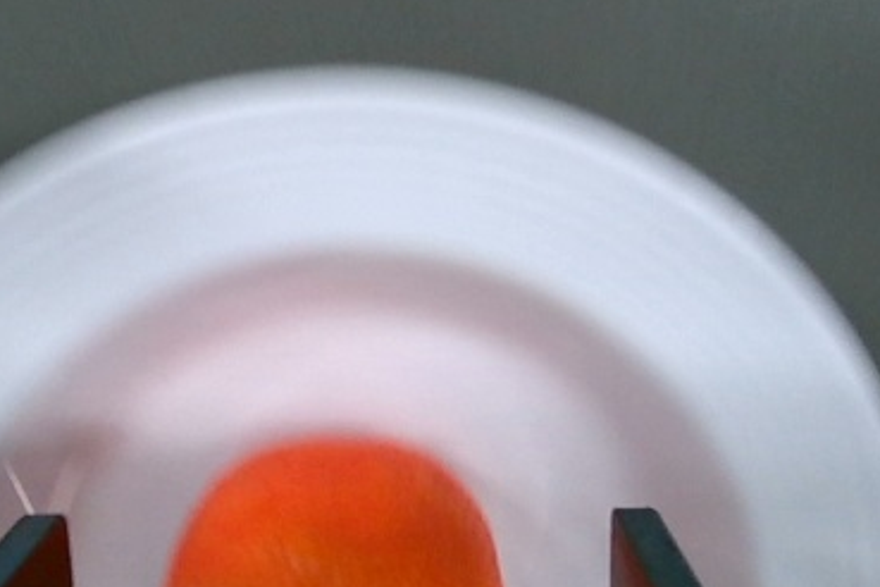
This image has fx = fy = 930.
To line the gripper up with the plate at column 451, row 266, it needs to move 0.020 metres to the right.
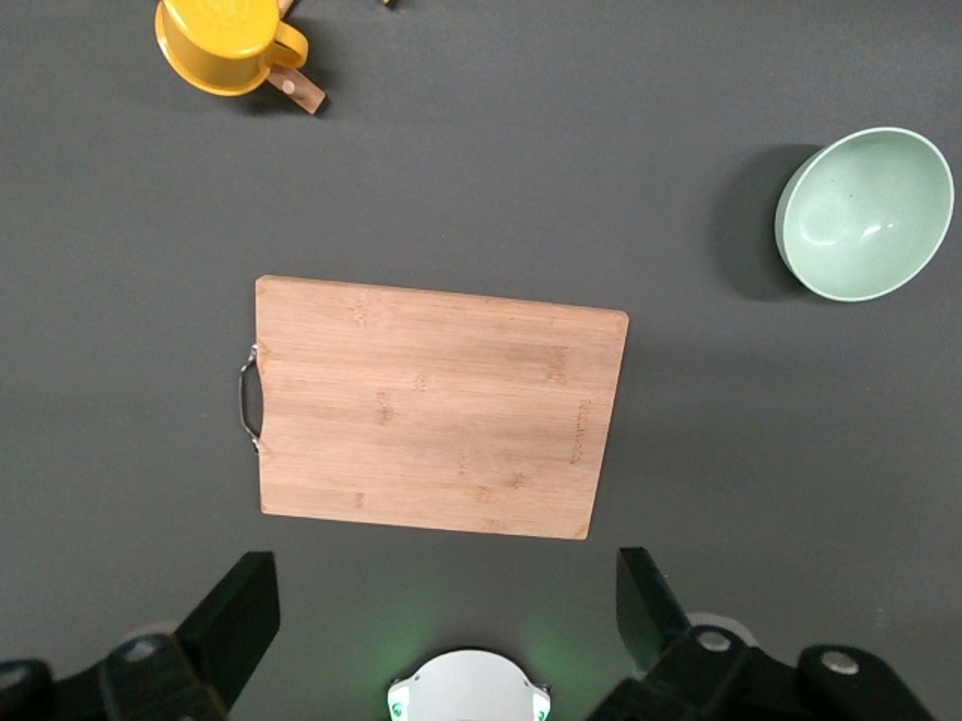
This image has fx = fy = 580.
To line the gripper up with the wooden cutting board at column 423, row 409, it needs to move 0.049 metres to the left.
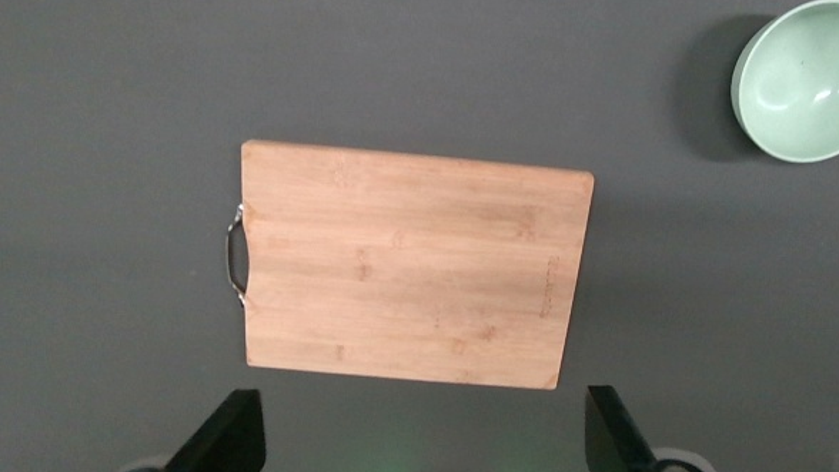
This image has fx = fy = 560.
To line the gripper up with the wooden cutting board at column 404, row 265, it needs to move 0.047 metres to the left.
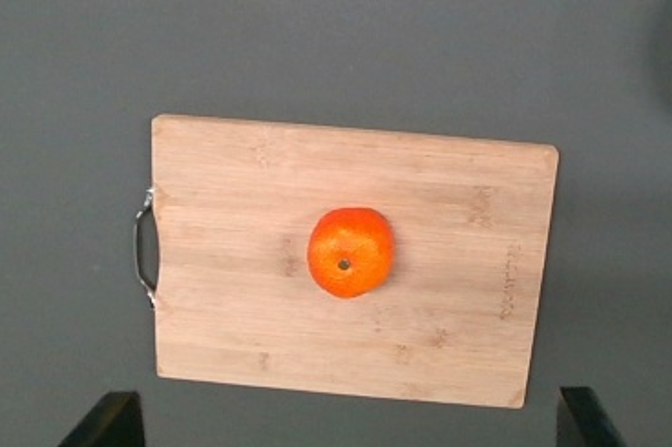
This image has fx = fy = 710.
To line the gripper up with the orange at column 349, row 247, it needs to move 0.028 metres to the left.
